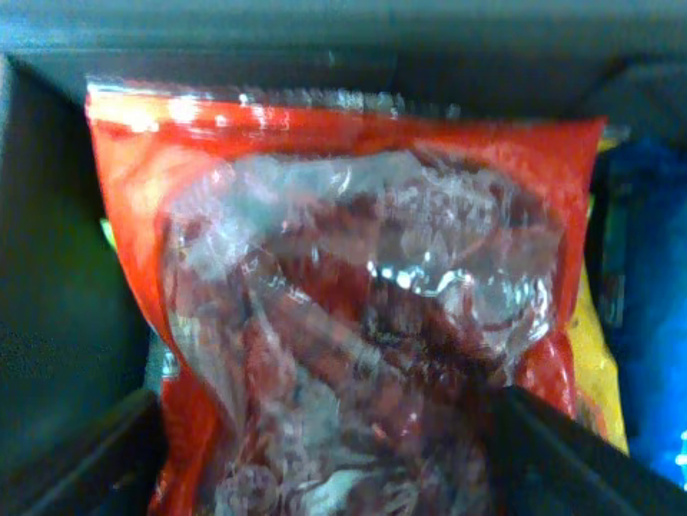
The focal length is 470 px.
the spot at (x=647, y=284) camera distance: 5 inches.
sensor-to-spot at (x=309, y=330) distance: 3 inches.
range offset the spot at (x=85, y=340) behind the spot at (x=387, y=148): 1 inch.
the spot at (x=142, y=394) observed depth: 3 inches.
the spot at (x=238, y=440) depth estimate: 3 inches.
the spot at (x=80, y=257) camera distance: 4 inches.
